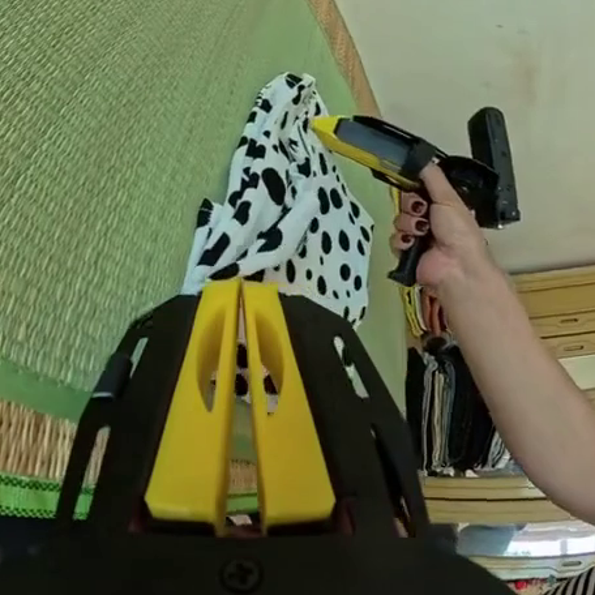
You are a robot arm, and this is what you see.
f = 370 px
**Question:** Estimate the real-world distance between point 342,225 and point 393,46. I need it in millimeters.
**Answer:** 717 millimeters.

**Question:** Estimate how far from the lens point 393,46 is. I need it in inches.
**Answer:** 32.5 inches.

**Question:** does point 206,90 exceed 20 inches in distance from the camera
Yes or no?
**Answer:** No.

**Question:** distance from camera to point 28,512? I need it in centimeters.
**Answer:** 10.1 centimeters.

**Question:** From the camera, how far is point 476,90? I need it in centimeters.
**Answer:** 90.6 centimeters.

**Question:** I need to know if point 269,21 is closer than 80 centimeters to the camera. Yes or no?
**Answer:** Yes.

